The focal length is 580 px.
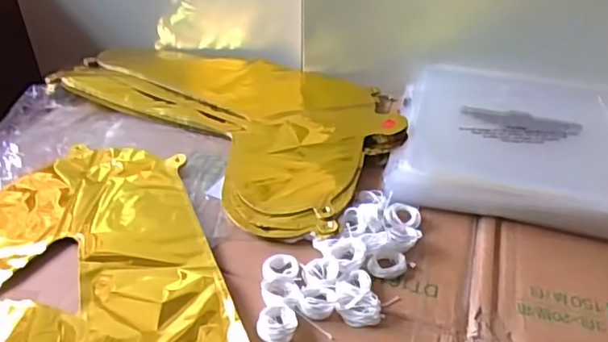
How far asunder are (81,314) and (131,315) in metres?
0.037

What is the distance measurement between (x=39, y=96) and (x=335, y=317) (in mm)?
457

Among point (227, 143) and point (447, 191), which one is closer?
point (447, 191)

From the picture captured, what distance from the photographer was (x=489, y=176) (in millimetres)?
508

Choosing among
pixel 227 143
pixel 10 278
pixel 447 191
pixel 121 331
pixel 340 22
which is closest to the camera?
pixel 121 331

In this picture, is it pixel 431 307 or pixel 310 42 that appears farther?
pixel 310 42

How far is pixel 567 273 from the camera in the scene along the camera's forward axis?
46.1cm

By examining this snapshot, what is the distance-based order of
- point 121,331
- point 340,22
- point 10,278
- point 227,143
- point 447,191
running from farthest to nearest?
point 340,22 → point 227,143 → point 447,191 → point 10,278 → point 121,331

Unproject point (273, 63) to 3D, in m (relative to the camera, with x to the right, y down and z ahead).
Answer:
(-0.040, -0.142, 0.758)

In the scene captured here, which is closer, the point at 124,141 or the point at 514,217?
the point at 514,217

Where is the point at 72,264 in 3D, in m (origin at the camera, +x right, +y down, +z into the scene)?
(-0.185, 0.075, 0.462)

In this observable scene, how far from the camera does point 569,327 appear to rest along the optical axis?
0.419m

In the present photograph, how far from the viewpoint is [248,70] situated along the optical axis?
0.731m

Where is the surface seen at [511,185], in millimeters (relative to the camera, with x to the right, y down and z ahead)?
(180, 12, 501)

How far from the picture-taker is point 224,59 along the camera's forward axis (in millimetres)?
758

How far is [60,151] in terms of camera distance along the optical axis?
23.58 inches

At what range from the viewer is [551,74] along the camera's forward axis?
0.677 meters

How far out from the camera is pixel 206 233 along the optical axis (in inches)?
19.29

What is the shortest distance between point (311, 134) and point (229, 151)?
0.085 m

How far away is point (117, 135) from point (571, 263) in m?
0.458

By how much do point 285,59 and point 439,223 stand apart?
1.179ft

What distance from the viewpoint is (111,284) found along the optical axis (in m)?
0.444

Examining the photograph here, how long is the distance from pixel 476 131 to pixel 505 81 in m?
0.137
